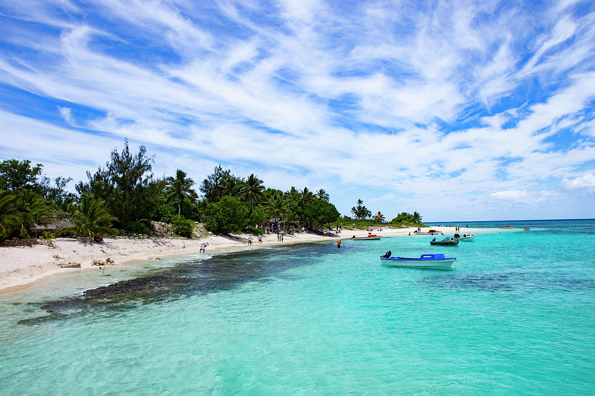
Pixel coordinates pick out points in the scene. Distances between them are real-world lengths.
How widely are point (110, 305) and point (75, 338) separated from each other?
437 cm

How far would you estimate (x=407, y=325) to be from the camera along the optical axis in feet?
40.1

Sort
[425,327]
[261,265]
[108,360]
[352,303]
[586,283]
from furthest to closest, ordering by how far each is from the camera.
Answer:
1. [261,265]
2. [586,283]
3. [352,303]
4. [425,327]
5. [108,360]

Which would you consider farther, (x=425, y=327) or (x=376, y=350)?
(x=425, y=327)

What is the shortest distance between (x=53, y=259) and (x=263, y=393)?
2745 centimetres

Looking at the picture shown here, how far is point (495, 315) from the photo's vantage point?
13.3 m

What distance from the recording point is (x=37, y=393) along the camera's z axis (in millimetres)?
7445

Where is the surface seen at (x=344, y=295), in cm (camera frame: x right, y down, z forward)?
(263, 542, 1761)

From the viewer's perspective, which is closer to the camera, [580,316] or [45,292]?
[580,316]

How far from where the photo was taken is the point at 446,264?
26.4m

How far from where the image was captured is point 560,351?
967 centimetres

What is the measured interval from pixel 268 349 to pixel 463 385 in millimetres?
5488

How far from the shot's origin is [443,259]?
26203 mm

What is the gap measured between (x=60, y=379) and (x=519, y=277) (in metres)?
25.7

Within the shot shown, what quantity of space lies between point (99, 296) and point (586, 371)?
788 inches

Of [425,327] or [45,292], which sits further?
[45,292]

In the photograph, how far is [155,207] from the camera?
4634 centimetres

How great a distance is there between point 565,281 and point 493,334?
13.7 meters

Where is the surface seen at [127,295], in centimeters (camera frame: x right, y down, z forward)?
(-915, 524, 1703)

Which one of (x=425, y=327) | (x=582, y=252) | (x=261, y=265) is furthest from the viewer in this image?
(x=582, y=252)

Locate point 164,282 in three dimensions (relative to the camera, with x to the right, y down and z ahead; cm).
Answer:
(-880, 557, 2094)

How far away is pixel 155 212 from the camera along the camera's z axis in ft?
151

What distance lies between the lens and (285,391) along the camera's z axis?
7.66 metres
